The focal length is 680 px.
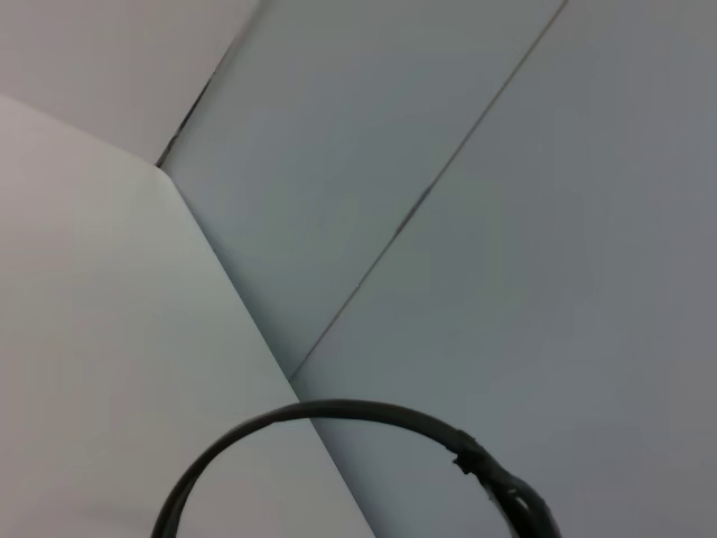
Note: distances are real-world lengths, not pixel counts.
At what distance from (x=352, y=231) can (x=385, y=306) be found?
3.26 inches

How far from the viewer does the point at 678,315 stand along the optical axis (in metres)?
0.372

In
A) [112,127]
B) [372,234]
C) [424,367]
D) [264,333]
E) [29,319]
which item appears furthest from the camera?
[112,127]

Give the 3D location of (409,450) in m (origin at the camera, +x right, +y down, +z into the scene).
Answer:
(0.030, 0.125, 0.473)

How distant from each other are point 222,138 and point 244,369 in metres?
0.325

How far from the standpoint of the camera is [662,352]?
372 mm

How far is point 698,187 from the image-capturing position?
38.4cm

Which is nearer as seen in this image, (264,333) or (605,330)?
(605,330)

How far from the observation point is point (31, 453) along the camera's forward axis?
0.330m

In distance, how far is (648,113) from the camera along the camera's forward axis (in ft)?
1.371

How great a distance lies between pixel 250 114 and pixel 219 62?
10.2 cm

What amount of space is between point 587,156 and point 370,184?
0.193 m

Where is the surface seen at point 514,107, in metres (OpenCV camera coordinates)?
(0.107, -0.118, 0.491)

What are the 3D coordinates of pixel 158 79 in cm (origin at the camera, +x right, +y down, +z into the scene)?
(-23.2, -21.5, 76.6)

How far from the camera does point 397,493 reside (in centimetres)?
47.1

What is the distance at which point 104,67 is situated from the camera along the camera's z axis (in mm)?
732

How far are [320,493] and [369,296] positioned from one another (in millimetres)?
156

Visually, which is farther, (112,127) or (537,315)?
(112,127)

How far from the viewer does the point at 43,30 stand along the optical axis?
685 millimetres

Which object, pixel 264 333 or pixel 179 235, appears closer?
pixel 264 333

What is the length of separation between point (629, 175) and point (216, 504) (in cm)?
31.1

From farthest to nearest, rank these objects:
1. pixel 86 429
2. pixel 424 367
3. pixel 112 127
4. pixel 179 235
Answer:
pixel 112 127, pixel 179 235, pixel 424 367, pixel 86 429

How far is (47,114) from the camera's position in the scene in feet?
2.405
